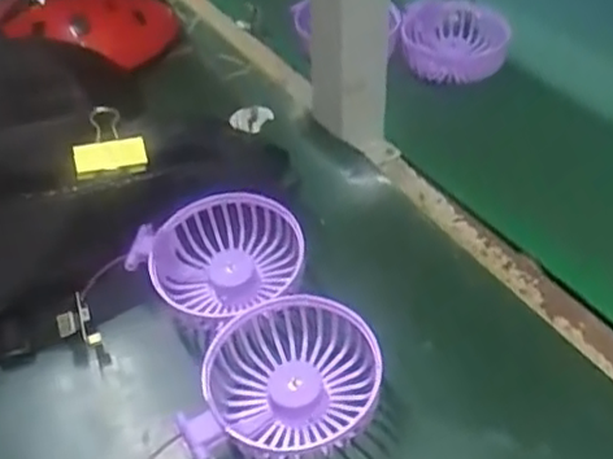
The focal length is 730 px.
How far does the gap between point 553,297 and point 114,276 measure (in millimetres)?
260

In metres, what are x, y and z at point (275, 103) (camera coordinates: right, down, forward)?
(-0.024, -0.100, 0.578)

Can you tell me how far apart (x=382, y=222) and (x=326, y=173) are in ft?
0.203

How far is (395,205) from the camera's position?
19.35 inches

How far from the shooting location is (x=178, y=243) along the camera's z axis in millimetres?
445

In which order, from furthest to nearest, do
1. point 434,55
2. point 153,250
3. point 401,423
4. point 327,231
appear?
1. point 434,55
2. point 327,231
3. point 153,250
4. point 401,423

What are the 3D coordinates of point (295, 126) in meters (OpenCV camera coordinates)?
(-0.008, -0.079, 0.558)

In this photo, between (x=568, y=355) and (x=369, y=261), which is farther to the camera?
(x=369, y=261)

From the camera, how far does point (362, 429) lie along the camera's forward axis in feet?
1.200

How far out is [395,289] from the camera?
44.6cm

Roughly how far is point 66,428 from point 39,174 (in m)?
0.151

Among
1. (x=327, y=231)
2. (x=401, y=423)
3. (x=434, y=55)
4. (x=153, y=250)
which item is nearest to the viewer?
(x=401, y=423)

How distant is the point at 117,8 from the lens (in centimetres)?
59.4

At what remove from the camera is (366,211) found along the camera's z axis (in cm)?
49.3

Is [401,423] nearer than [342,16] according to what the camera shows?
Yes

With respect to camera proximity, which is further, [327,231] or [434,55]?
[434,55]

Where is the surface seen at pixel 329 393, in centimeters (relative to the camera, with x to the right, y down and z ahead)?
(1.2, 8.6, 38.2)

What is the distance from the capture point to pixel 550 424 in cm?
37.0

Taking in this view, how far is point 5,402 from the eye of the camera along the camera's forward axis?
0.407m

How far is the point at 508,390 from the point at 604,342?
6.6 cm

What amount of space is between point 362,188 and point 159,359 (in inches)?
7.22

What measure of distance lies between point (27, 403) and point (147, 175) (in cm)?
15.2

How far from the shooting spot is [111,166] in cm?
42.7
